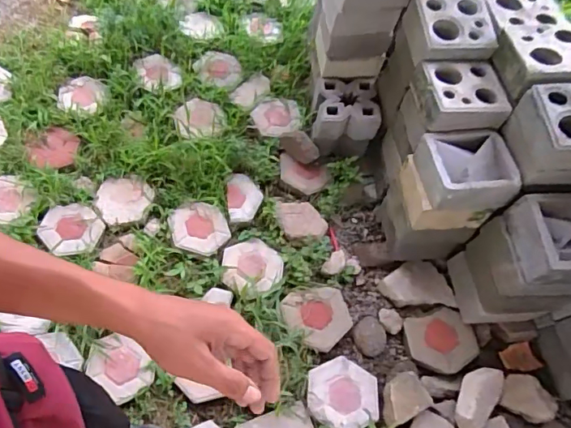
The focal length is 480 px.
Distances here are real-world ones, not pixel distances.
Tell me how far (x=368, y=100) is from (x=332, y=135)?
0.551ft

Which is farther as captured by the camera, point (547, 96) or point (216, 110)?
point (216, 110)

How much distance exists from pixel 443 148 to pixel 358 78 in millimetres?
523

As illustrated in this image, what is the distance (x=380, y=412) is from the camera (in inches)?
55.59

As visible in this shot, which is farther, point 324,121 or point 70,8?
point 70,8

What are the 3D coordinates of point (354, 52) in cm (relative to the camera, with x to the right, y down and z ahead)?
(21.8, -55.0, 171.0)

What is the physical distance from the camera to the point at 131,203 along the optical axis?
1.575m

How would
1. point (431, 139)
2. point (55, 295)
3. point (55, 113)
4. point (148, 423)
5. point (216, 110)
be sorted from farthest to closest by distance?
point (216, 110)
point (55, 113)
point (431, 139)
point (148, 423)
point (55, 295)

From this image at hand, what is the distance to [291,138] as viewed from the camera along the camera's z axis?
1776 millimetres

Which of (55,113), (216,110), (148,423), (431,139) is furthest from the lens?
(216,110)

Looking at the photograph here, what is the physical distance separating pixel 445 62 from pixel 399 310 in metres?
0.744

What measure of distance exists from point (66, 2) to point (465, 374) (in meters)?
2.034

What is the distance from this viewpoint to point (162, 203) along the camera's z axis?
1.583m

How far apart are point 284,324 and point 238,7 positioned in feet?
4.675

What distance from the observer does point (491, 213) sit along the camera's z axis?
56.23 inches

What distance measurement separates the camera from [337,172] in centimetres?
175.1

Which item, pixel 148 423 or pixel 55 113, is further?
pixel 55 113

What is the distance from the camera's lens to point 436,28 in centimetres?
150.9

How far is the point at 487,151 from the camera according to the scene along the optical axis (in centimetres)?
140.6

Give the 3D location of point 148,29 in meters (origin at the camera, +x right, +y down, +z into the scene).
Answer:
(-0.541, -0.724, 1.821)

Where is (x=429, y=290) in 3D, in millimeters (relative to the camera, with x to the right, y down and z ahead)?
(435, 243, 1590)

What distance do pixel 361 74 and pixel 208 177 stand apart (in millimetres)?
658

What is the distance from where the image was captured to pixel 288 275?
1.541m
